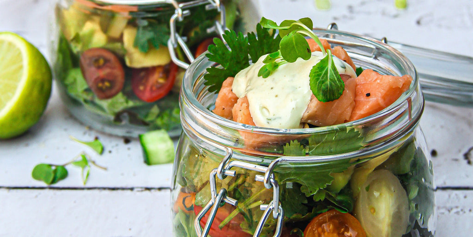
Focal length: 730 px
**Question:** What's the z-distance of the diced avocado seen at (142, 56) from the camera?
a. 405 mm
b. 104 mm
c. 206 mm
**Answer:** a.

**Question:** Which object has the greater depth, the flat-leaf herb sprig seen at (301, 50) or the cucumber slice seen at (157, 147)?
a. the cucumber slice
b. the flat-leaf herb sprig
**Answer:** a.

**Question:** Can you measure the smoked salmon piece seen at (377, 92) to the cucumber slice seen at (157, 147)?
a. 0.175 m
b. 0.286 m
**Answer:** a.

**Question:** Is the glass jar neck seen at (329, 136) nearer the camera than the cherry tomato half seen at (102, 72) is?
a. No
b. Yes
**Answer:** b.

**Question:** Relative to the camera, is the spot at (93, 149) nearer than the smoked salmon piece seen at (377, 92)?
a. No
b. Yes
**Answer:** a.

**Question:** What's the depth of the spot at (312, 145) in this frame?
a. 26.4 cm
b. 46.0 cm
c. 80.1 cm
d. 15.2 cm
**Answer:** a.

